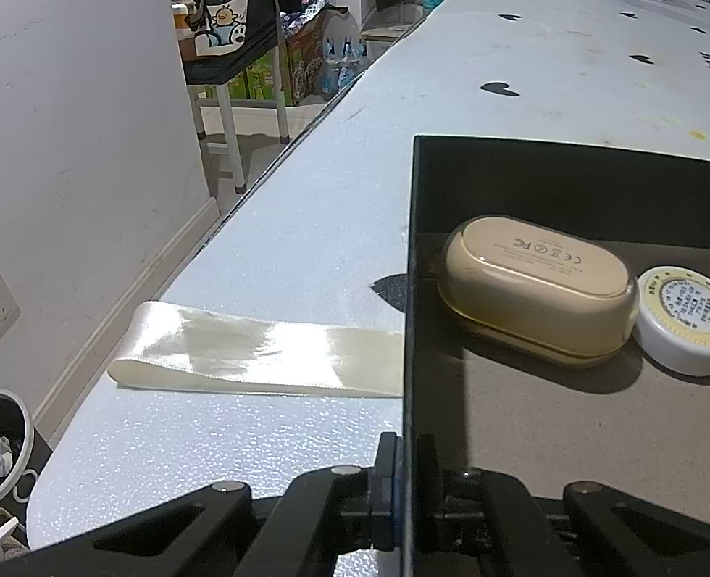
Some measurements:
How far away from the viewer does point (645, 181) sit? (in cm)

approximately 18.7 cm

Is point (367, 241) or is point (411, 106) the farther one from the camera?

point (411, 106)

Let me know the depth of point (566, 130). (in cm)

approximately 34.1 cm

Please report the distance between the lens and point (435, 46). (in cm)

approximately 47.9 cm

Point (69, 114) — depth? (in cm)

approximately 94.5 cm

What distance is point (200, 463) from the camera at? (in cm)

approximately 17.2 cm

